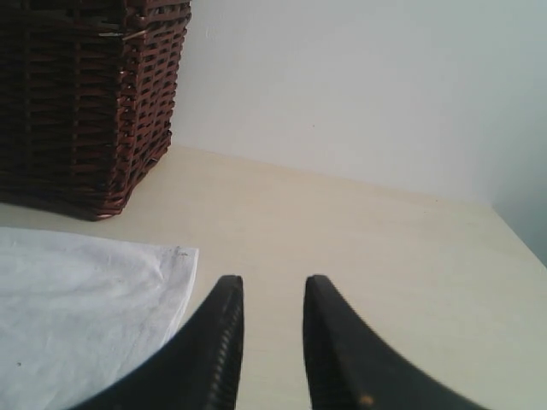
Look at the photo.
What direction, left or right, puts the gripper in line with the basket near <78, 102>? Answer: left
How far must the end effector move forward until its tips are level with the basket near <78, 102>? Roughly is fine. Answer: 12 inches
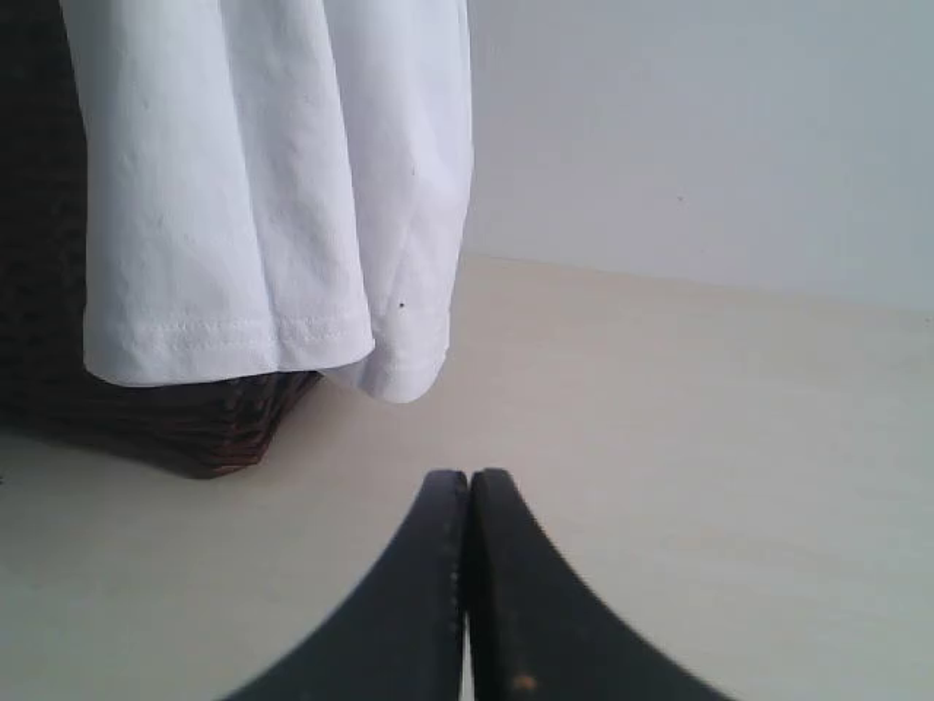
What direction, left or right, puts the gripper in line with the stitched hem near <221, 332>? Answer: left
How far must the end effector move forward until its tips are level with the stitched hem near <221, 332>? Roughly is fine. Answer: 5 inches
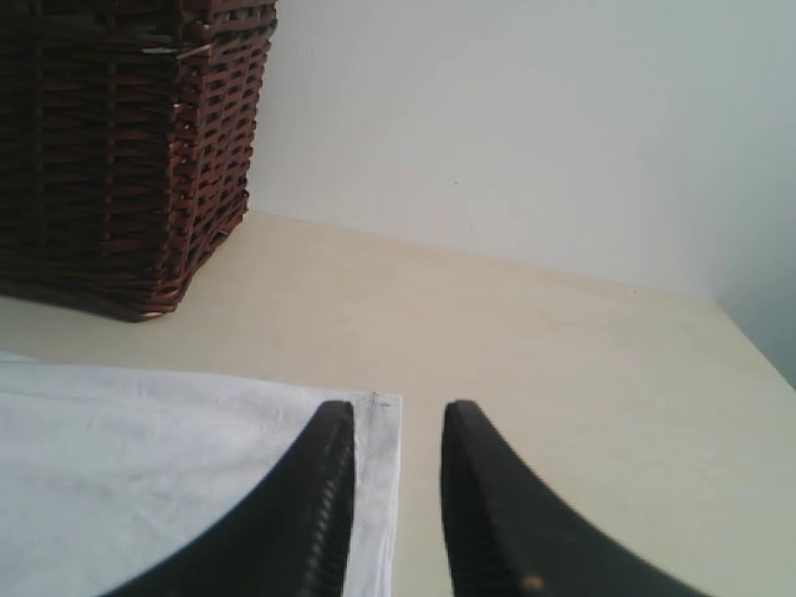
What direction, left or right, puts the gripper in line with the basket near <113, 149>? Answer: left
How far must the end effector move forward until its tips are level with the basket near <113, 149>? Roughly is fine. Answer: 12 inches
